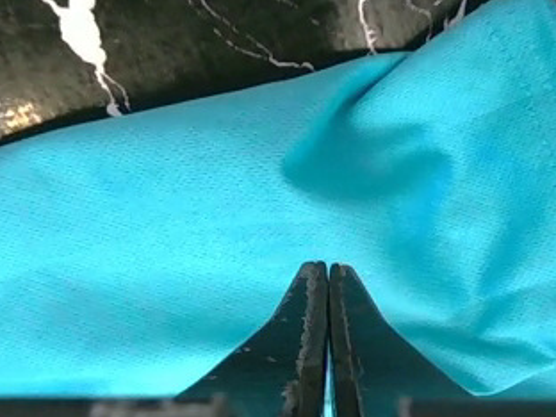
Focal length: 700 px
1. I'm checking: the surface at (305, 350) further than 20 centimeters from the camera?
No.
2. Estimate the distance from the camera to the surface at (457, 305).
21.1 centimeters.
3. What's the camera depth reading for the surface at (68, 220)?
20.8 centimeters.
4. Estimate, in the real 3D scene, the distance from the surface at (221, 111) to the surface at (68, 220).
5.5 centimeters.
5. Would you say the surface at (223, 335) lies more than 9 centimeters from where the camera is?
Yes.
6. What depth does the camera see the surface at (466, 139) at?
20.0 centimeters.
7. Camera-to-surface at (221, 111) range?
20.0 centimeters.
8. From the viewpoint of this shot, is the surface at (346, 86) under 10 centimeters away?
No.
